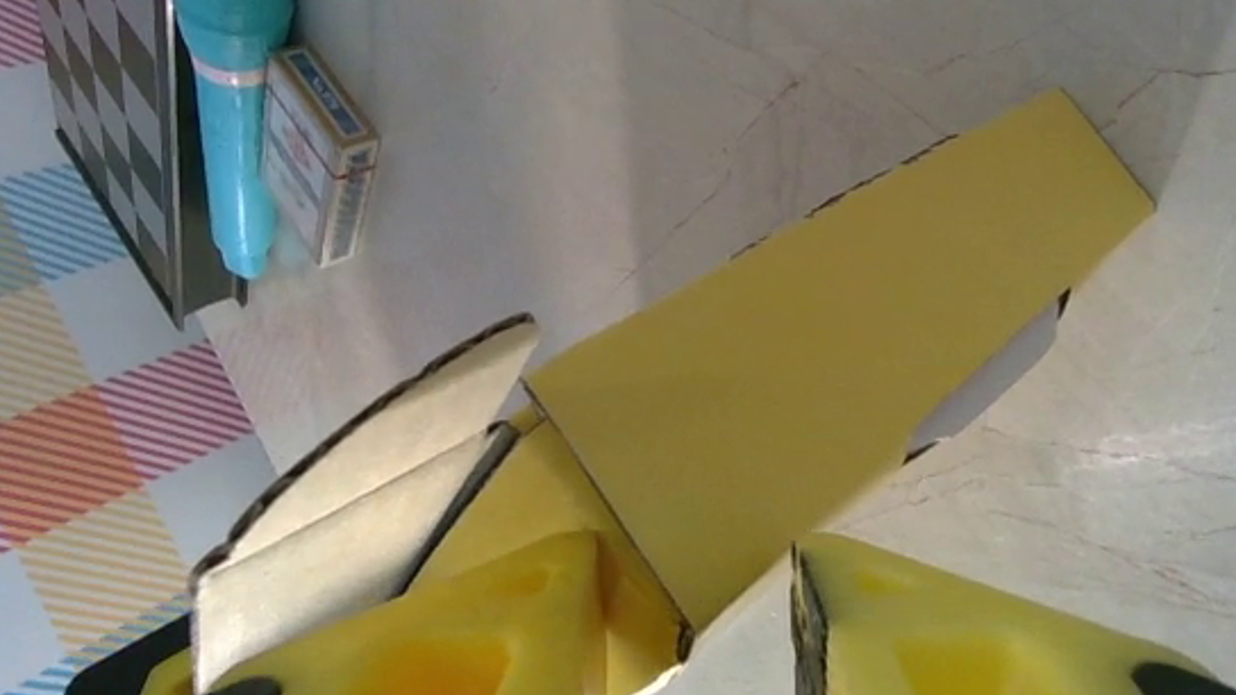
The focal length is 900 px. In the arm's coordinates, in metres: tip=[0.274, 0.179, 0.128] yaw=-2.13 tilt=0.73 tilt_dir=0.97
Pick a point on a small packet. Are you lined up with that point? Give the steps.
Small packet: at (319, 155)
Where the gripper would land if lowered vertically: (703, 578)
Error right in the picture ≈ -0.313 m
Error up in the picture ≈ -0.051 m (measured parallel to the ground, though from here the point appears above the landing spot)
Picture right, in the arm's axes = (cos(yaw), sin(yaw)) = (cos(-2.13), sin(-2.13)) = (-0.531, -0.848)
Picture up, in the arm's axes = (-sin(yaw), cos(yaw)) = (0.848, -0.531)
Move = error right * picture right + error up * picture up = -0.313 * (-0.531, -0.848) + (-0.051) * (0.848, -0.531) = (0.123, 0.293) m
New position = tip + move = (0.274, 0.179) + (0.123, 0.293) = (0.397, 0.472) m
Distance to move = sqrt(0.123^2 + 0.293^2) = 0.318 m
Lined up (within 0.02 m)? 0.318 >= 0.02, so no
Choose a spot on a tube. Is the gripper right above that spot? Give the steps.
Tube: at (228, 80)
Where the gripper would land if lowered vertically: (703, 578)
Error right in the picture ≈ -0.356 m
Error up in the picture ≈ -0.022 m (measured parallel to the ground, though from here the point appears above the landing spot)
Picture right, in the arm's axes = (cos(yaw), sin(yaw)) = (cos(-2.13), sin(-2.13)) = (-0.531, -0.848)
Picture up, in the arm's axes = (-sin(yaw), cos(yaw)) = (0.848, -0.531)
Move = error right * picture right + error up * picture up = -0.356 * (-0.531, -0.848) + (-0.022) * (0.848, -0.531) = (0.170, 0.314) m
New position = tip + move = (0.274, 0.179) + (0.170, 0.314) = (0.444, 0.493) m
Distance to move = sqrt(0.170^2 + 0.314^2) = 0.357 m
Lined up (within 0.02 m)? 0.357 >= 0.02, so no
